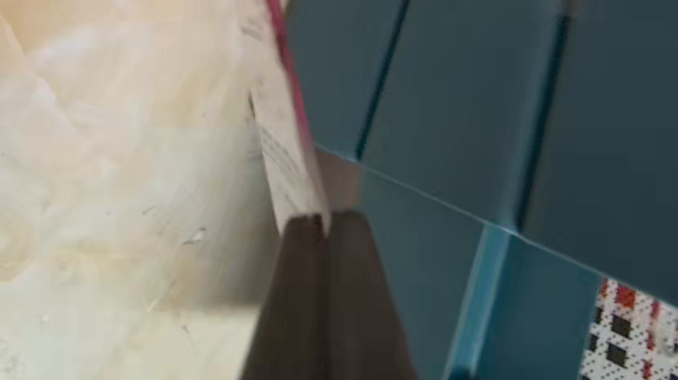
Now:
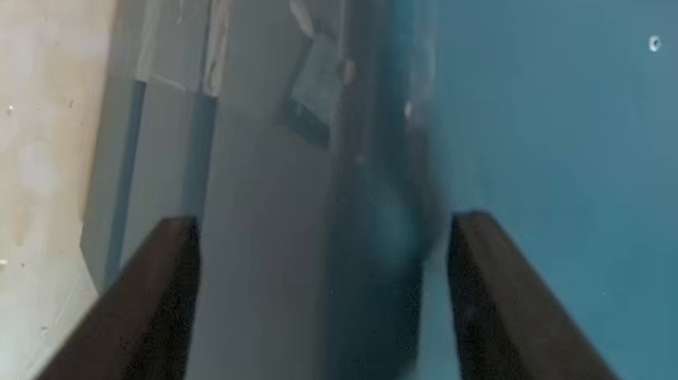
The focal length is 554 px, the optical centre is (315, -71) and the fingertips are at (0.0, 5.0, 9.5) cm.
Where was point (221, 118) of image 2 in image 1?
[578, 31]
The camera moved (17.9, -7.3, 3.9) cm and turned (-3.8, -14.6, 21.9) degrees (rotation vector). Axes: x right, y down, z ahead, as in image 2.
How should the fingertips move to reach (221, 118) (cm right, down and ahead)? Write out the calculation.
In image 1: (578, 31)
Lens distortion: small
Without the rotation = (578, 31) rotated by (3.8, 14.6, -21.9) degrees = (792, -145)
Shift in x = 792 - 221 = 571 px
Pixels from centre = 792 - 315 = 477 px
Depth = (focal length × move right - pixels from centre × move ahead) / shift = (554 × 17.9 - 477 × 3.9) / 571 = (9916.6 - 1860.3) / 571 = 8056.3 / 571 = 14.1 cm
Right of the camera ≈ -2.4 cm
Down from the camera ≈ 4.5 cm
Offset = (right, down, depth) - fingertips = (-2.4, 4.5, 14.1) - (0.0, 5.0, 9.5) = (-2.4, -0.5, 4.6) cm
Between the fingers? no
